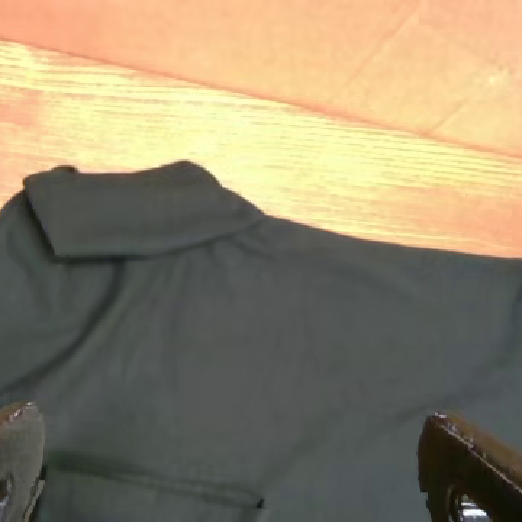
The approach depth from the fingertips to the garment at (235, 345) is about 24.1 cm.
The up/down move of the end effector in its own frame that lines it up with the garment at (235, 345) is 15.6 cm down.
